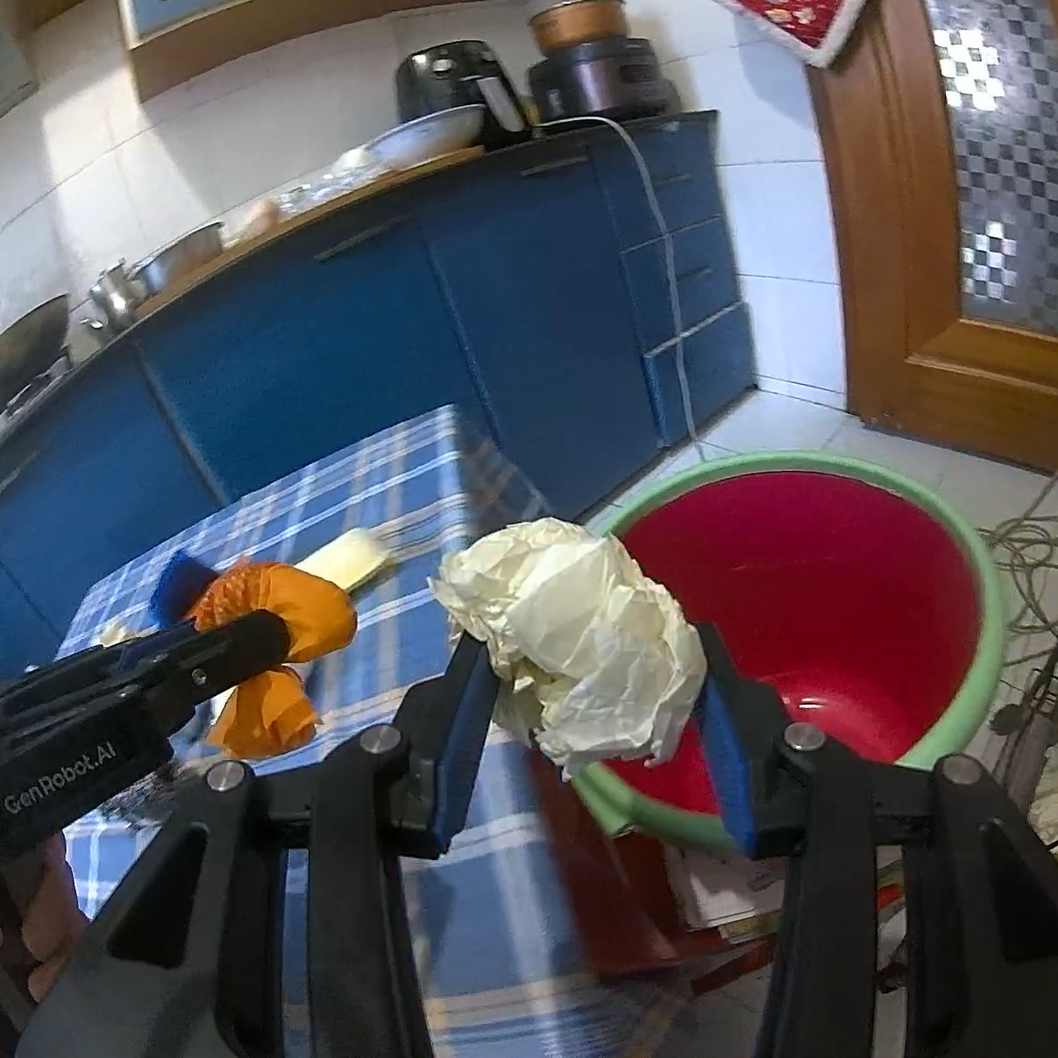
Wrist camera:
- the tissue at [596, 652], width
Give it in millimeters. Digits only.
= 40
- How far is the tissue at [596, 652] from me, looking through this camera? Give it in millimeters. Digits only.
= 98
